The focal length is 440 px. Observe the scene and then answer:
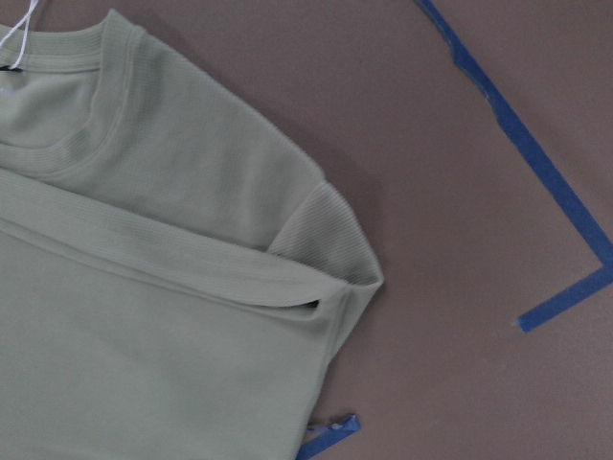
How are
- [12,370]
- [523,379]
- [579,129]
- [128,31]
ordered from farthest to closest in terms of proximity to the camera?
1. [12,370]
2. [128,31]
3. [523,379]
4. [579,129]

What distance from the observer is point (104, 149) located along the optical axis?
29.5 cm

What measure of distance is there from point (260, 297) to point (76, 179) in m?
0.151

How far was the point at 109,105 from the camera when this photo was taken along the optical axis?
290 mm

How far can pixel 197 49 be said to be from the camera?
271mm

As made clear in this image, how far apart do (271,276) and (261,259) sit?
1.2 cm

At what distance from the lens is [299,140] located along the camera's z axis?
0.872 feet

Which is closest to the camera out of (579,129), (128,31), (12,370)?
(579,129)

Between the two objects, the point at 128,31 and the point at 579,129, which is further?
the point at 128,31

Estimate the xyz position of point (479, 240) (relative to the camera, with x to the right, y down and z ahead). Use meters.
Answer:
(0.098, 0.007, 0.253)

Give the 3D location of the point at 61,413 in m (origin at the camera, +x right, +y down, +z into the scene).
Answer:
(-0.182, 0.137, 0.326)

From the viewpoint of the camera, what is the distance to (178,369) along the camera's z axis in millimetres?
304

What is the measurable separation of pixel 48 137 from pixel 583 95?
13.03 inches

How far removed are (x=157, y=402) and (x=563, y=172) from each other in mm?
296

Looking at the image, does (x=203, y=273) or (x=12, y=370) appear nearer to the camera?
(x=203, y=273)

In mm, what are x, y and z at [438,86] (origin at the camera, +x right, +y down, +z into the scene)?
(73, -79, 247)

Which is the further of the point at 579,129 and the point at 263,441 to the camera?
the point at 263,441

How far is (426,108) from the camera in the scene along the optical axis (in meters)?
0.250

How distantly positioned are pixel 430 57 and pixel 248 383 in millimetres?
230

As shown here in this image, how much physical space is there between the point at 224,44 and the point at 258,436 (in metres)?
0.251

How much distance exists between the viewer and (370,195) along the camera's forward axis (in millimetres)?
262

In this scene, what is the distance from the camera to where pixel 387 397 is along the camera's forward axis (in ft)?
0.901

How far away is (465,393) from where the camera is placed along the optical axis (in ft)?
0.867
